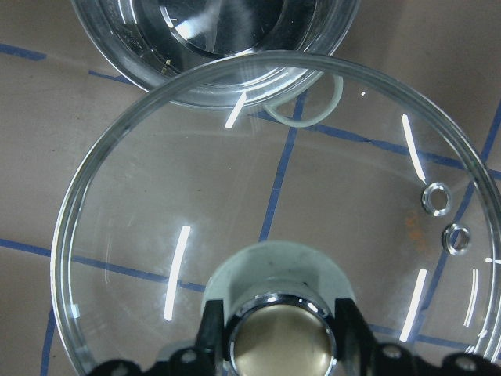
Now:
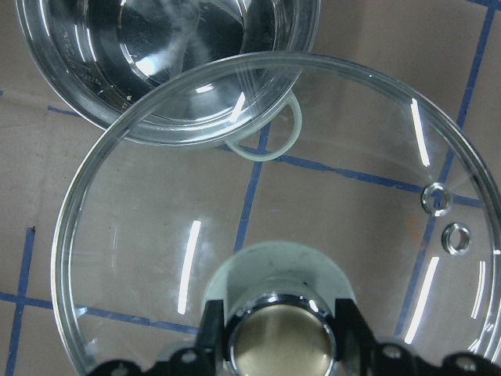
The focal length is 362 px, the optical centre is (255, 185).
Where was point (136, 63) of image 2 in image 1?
[176, 27]
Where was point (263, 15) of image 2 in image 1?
out of view
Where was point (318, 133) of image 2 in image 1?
[355, 103]
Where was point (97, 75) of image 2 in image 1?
[138, 38]
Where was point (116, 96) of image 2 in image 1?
[156, 60]
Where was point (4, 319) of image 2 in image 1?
[47, 274]
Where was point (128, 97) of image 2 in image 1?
[167, 61]
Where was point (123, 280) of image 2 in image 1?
[159, 241]
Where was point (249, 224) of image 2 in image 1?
[281, 193]
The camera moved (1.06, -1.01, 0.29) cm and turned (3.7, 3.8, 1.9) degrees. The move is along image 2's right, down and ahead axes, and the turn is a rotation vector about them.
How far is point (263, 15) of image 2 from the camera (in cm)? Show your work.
Same point in image 1: out of view, so can't triangulate
Estimated depth: about 37.5 cm
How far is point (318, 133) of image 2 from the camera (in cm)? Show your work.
Same point in image 1: (355, 103)
Lens distortion: small
With the camera's turn undone = (355, 103) rotated by (-3.7, -3.8, -1.9) degrees = (326, 126)
Disparity in x = 326 - 318 = 8 px, too small to triangulate
Estimated depth: about 43.8 cm
